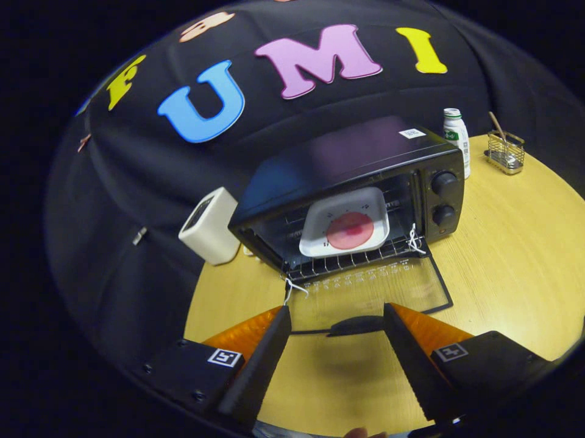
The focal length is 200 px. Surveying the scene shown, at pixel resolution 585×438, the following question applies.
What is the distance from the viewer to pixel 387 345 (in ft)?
0.66

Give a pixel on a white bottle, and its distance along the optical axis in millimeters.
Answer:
[457, 140], 284 millimeters

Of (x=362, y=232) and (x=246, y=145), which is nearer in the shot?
(x=362, y=232)

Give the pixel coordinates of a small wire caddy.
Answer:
(506, 152)

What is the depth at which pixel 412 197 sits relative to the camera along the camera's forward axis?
0.22m

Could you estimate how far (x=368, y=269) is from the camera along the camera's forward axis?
31.3cm

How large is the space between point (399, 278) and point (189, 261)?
2.781 feet

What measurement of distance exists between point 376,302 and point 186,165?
808 mm

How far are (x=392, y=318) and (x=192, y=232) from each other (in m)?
0.50

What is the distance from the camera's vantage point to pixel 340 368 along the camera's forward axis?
0.675 feet

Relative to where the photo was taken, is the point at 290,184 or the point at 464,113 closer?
the point at 290,184

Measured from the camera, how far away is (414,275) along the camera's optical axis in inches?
10.10

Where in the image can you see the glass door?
[368,292]

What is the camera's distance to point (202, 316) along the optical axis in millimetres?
443

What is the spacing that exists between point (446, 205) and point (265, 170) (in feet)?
1.02

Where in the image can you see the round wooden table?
(520, 243)

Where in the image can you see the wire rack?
(356, 259)

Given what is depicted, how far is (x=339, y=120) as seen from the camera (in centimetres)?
59.7

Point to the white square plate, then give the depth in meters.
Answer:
(347, 222), 0.311 meters

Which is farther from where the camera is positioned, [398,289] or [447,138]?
[447,138]

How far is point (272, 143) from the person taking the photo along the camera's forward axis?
26.16 inches

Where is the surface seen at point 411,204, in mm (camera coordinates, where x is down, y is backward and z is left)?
(-25, -236, -159)

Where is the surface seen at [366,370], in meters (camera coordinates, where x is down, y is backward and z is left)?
(0.244, -0.184, -0.086)
